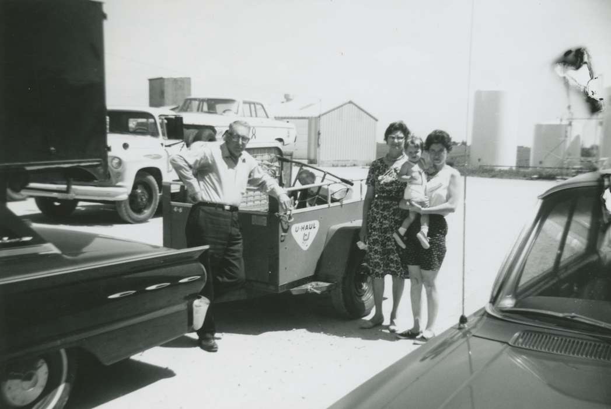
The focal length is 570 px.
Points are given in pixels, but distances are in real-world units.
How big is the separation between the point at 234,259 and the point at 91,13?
2032 mm

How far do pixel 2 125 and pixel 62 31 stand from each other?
0.76m

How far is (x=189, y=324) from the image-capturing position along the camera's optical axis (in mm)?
3766

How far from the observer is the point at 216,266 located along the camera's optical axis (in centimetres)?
446

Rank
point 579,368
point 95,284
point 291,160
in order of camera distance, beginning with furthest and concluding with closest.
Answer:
point 291,160, point 95,284, point 579,368

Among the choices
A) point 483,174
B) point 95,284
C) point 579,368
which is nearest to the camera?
point 579,368

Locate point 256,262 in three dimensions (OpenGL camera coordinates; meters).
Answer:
(-0.40, -0.48, -4.66)

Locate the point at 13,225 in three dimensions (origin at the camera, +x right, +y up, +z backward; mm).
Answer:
(-1489, -106, -2887)

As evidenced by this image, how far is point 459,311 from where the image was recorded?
504cm

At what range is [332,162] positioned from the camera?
30250 mm

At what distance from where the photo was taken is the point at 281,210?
4578 millimetres

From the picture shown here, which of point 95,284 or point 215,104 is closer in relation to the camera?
point 95,284

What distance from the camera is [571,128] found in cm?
382

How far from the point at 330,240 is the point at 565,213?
2728mm

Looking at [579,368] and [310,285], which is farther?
[310,285]

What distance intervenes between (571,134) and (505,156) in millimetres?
19377

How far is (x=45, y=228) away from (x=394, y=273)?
2.71 meters

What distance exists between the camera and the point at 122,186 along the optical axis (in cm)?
955

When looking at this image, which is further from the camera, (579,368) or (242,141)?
(242,141)

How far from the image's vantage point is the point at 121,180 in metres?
9.63

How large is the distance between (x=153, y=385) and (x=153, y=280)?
895 millimetres

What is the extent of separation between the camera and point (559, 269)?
8.34 feet

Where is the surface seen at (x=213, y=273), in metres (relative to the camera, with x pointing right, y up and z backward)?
(-0.73, -0.54, -4.48)
